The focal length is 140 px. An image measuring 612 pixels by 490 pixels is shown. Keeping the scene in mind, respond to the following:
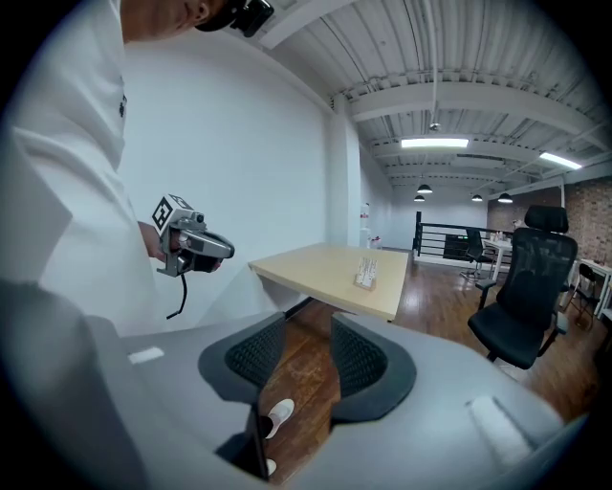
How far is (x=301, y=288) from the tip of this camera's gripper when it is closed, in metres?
0.637

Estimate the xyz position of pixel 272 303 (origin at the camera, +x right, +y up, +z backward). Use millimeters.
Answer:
(-338, -590, -1311)

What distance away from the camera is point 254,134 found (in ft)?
3.231

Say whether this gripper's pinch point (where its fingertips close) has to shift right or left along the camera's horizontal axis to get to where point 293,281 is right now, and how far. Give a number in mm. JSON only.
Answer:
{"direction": "left", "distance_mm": 68}

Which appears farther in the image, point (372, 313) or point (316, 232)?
point (316, 232)

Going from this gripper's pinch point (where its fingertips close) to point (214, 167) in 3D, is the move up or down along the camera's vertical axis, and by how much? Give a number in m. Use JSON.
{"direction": "up", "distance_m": 0.565}

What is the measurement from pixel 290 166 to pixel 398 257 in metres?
1.301

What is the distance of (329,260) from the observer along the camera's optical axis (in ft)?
3.600

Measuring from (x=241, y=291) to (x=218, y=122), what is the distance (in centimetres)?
128.1

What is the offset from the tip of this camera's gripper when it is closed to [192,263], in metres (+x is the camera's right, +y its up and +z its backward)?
(-0.260, 0.004, -0.177)

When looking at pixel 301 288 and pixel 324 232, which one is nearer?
pixel 301 288

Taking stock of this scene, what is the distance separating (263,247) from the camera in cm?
119.6

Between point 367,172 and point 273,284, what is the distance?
3.218 metres

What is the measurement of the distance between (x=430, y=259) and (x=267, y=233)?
3.882 metres

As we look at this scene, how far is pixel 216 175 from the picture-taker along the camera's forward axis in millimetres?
835

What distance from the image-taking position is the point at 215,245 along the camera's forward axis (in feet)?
0.825

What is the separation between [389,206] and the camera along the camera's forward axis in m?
4.787

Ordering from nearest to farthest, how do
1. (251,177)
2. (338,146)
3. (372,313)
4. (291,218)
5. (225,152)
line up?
(372,313), (225,152), (251,177), (291,218), (338,146)

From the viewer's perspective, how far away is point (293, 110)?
1.237 m

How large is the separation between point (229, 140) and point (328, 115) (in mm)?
1680

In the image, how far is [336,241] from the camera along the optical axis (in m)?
2.015

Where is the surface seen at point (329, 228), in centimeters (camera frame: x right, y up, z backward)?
(30.9, 20.0, -196.8)

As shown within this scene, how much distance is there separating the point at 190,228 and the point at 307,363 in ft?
3.943

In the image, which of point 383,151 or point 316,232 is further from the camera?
point 383,151

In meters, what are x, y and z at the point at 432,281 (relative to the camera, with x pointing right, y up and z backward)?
(2.206, -0.688, -2.019)

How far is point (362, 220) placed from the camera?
2.423m

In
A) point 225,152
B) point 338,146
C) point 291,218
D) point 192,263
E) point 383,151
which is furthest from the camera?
point 383,151
